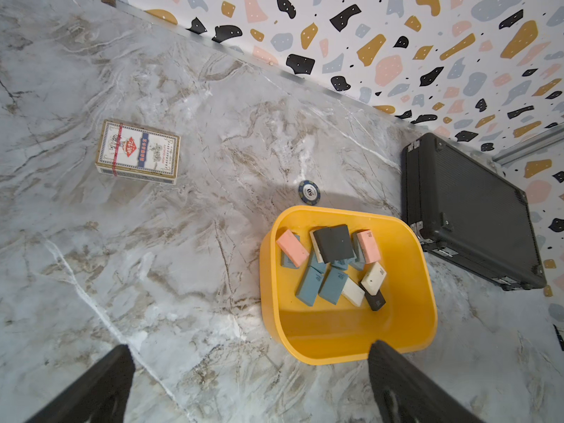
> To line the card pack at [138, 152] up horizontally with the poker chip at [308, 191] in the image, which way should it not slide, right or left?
Left
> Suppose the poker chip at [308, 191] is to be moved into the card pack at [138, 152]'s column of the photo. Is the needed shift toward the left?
Yes
